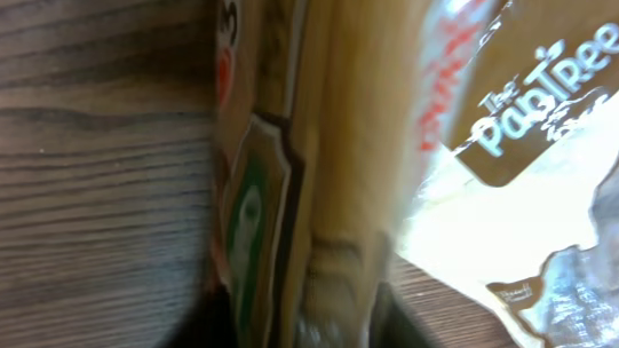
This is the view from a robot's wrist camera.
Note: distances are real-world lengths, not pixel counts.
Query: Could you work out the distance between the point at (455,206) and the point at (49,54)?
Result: 14.1 cm
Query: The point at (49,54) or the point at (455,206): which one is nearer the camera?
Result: the point at (49,54)
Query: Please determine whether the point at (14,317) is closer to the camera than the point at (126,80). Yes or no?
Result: no
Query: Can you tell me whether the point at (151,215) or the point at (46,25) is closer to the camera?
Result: the point at (46,25)
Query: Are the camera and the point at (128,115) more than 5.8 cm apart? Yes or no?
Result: yes
